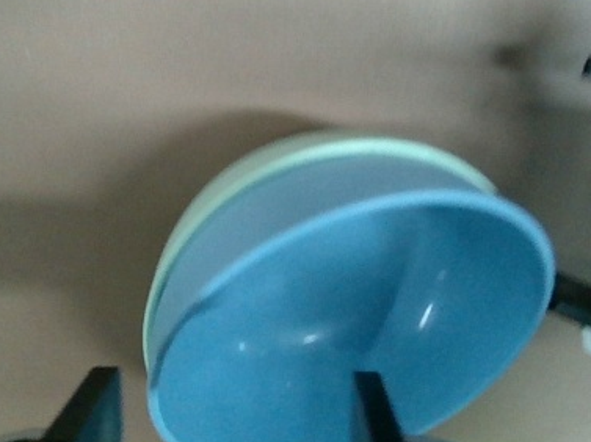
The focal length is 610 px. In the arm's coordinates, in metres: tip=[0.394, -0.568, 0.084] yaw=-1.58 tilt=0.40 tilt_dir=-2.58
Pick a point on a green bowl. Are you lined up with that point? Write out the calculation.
Green bowl: pixel (282, 152)
Going straight down, the gripper lands at: (196, 256)
Gap right in the image ≈ 0.025 m
Gap up in the image ≈ 0.057 m
Image right, in the arm's axes = (cos(yaw), sin(yaw)) = (cos(-1.58), sin(-1.58)) = (-0.009, -1.000)
Image up, in the arm's axes = (-sin(yaw), cos(yaw)) = (1.000, -0.009)
Move = gap right × image right + gap up × image up = 0.025 × (-0.009, -1.000) + 0.057 × (1.000, -0.009) = (0.057, -0.026) m
Target = tip + move = (0.394, -0.568) + (0.057, -0.026) = (0.451, -0.594) m
Distance to move = √(0.057² + (-0.026)²) = 0.063 m
Lined up (within 0.02 m)? 0.063 ≥ 0.02, so no
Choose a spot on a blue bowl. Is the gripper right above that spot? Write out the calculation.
Blue bowl: pixel (347, 326)
Going straight down, the gripper lands at: (196, 256)
Gap right in the image ≈ 0.057 m
Gap up in the image ≈ -0.030 m
Image right, in the arm's axes = (cos(yaw), sin(yaw)) = (cos(-1.58), sin(-1.58)) = (-0.009, -1.000)
Image up, in the arm's axes = (-sin(yaw), cos(yaw)) = (1.000, -0.009)
Move = gap right × image right + gap up × image up = 0.057 × (-0.009, -1.000) + (-0.030) × (1.000, -0.009) = (-0.031, -0.057) m
Target = tip + move = (0.394, -0.568) + (-0.031, -0.057) = (0.363, -0.625) m
Distance to move = √((-0.031)² + (-0.057)²) = 0.065 m
Lined up (within 0.02 m)? 0.065 ≥ 0.02, so no
